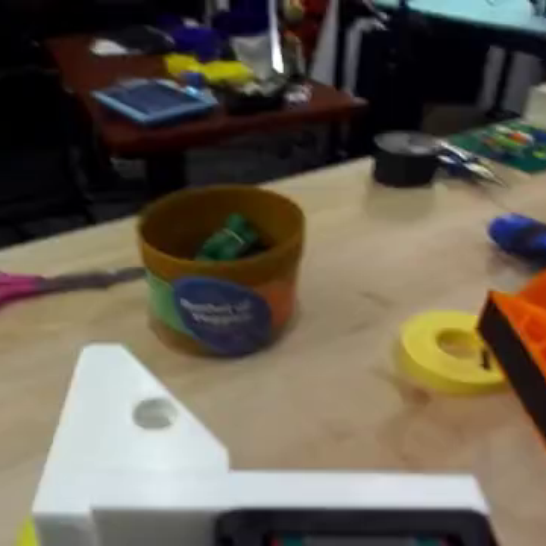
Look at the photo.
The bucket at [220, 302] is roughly 113 mm across.
